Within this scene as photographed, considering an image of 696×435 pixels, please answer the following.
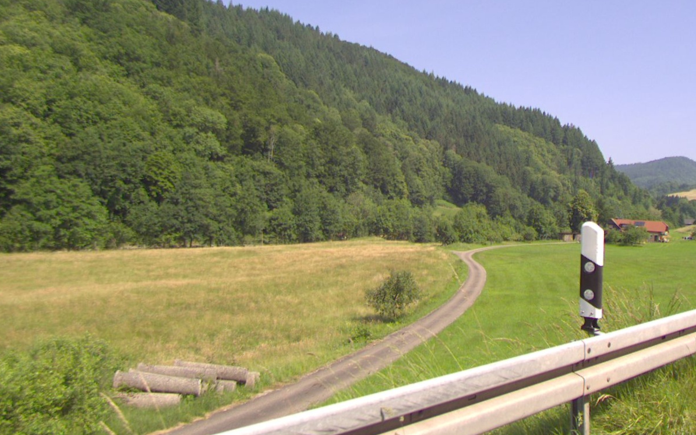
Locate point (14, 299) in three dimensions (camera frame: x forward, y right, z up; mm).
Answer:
(53278, -28873, -6863)

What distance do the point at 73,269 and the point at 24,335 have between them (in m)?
41.5

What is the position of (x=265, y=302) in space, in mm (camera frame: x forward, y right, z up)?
(56525, -7781, -7823)

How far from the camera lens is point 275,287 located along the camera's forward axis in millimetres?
62915

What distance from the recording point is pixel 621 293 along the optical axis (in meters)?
64.2

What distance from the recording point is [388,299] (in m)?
49.5

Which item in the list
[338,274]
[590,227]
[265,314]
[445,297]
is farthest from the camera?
[338,274]

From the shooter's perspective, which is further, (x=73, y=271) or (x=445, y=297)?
(x=73, y=271)

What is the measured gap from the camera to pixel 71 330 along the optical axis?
140 feet

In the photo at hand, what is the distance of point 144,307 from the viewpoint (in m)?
50.3

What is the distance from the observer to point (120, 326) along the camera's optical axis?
44949 millimetres

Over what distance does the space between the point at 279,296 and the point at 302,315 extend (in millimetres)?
6595

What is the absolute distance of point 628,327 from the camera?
3762 centimetres

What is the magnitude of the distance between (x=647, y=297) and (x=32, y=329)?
5313cm

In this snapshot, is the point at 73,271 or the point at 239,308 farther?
the point at 73,271

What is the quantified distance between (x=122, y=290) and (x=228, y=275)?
845 inches

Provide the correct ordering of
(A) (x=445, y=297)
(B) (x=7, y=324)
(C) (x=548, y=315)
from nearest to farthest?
(B) (x=7, y=324) < (C) (x=548, y=315) < (A) (x=445, y=297)

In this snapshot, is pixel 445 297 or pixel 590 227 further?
pixel 445 297

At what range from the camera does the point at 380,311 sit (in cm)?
5620

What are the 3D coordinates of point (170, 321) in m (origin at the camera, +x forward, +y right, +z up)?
(47.49, -13.93, -7.89)

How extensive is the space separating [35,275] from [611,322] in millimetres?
67027

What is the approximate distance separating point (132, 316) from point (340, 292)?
23332 mm

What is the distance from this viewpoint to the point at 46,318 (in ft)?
149
